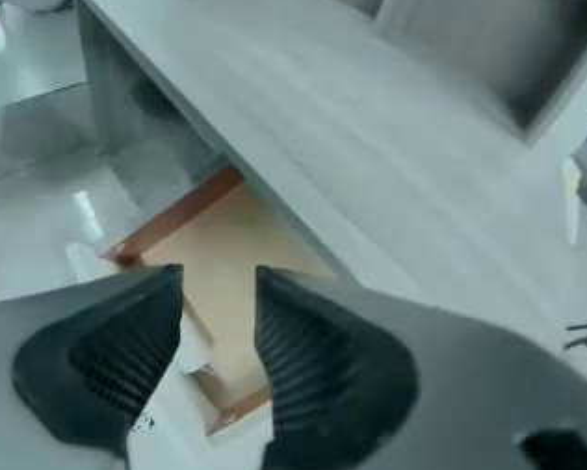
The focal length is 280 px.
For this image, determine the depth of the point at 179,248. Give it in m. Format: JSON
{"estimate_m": 0.279}

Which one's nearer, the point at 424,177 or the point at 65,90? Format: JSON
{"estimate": "point at 424,177"}

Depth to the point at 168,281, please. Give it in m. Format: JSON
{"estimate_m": 0.102}

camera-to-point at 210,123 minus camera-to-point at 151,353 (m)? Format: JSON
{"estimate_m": 0.054}

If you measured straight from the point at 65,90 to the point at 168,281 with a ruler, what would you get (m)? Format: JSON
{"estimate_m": 0.929}

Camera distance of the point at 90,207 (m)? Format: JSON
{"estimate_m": 0.809}

